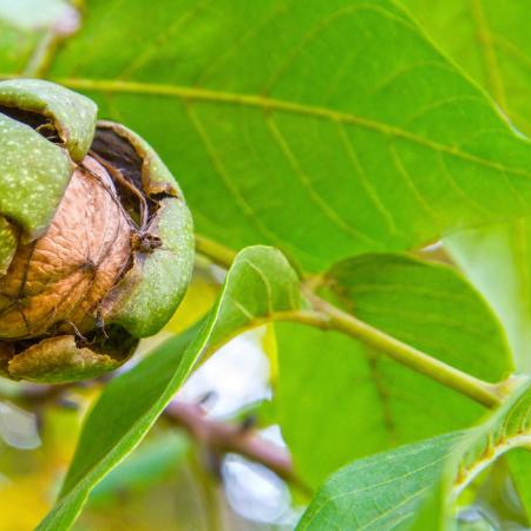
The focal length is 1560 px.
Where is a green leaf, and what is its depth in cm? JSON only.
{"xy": [369, 377], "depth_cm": 26.9}
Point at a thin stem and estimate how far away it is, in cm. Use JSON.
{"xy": [406, 354], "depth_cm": 23.5}
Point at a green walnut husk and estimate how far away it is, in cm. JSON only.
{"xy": [37, 230], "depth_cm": 20.8}
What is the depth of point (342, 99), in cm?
25.3
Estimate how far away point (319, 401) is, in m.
0.276
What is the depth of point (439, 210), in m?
0.253
